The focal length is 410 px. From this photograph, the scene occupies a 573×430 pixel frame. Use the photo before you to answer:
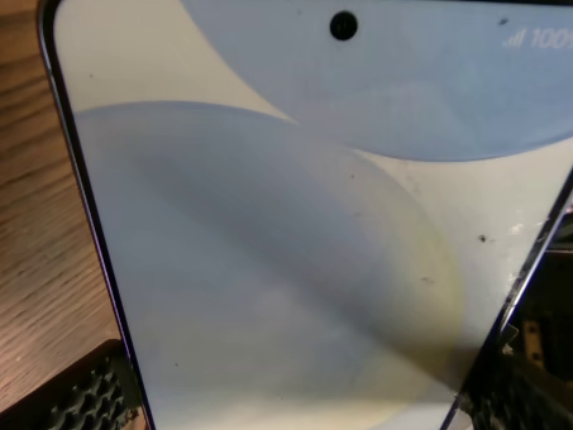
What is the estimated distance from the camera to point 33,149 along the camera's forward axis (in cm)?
11.5

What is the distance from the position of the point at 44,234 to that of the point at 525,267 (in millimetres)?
132

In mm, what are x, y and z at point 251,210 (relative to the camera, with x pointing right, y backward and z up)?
(-5, -62, 1)

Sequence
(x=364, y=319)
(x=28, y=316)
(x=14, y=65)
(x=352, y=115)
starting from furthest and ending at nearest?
(x=28, y=316) → (x=14, y=65) → (x=364, y=319) → (x=352, y=115)

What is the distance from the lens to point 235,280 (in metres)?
0.069

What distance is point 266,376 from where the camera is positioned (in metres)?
0.082

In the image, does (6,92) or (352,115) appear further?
(6,92)

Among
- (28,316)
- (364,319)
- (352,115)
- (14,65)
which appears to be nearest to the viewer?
(352,115)

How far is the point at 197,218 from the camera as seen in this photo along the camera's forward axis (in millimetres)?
62

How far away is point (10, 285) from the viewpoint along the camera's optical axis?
126mm

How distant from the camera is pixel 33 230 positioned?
126 mm

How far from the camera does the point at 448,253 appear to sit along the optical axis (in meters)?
0.065

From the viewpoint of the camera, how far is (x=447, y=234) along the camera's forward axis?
63mm

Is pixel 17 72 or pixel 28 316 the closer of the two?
pixel 17 72

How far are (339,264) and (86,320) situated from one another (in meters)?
0.132

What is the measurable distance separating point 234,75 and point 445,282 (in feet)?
0.155

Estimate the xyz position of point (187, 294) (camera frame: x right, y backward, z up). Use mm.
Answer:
(-17, -71, -14)

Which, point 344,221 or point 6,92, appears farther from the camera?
point 6,92

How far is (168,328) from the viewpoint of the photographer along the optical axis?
76 millimetres

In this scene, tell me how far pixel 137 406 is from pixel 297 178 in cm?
6.8

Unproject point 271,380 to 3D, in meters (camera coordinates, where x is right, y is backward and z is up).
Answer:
(-0.003, -0.083, -0.033)
